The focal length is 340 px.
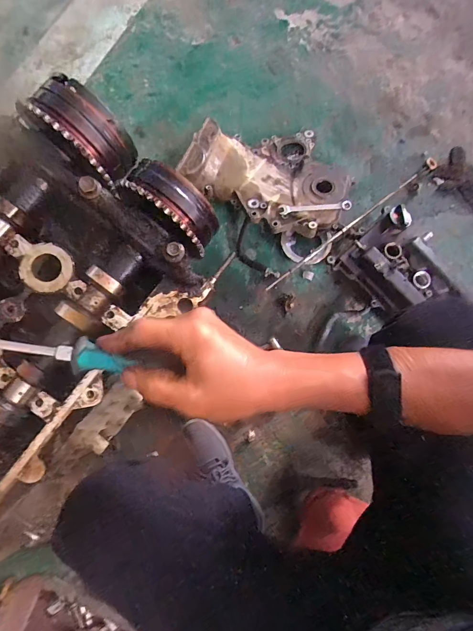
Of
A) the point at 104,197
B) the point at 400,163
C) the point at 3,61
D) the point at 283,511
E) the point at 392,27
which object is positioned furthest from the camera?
the point at 3,61

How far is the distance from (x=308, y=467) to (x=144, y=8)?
144.7 centimetres

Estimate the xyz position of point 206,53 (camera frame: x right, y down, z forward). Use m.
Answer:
(-0.095, -0.834, 1.080)

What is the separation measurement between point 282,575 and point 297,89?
1.119 metres

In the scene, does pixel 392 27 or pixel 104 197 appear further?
pixel 392 27

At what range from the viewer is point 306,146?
85.1 cm

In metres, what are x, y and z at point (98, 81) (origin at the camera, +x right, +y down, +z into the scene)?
(-0.411, -0.694, 1.009)

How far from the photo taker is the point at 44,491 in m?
0.494

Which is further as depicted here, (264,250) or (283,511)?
(264,250)

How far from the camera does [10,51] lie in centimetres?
110.0

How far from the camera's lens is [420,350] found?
0.273 m

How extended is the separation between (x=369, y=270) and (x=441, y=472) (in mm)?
429

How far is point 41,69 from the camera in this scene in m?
1.070

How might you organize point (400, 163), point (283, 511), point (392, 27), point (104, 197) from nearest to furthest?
1. point (104, 197)
2. point (283, 511)
3. point (400, 163)
4. point (392, 27)

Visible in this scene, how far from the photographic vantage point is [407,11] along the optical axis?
906 millimetres

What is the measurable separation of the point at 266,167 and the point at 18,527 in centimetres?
82.3

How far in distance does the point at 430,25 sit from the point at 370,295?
0.720 m

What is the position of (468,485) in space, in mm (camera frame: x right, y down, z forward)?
(268, 196, 392)

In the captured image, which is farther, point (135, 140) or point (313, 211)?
point (135, 140)

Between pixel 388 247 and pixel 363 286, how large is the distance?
0.102 m

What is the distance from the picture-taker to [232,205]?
2.674 ft

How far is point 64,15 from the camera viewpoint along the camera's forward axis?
1066 mm

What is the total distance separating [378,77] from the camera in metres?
0.896
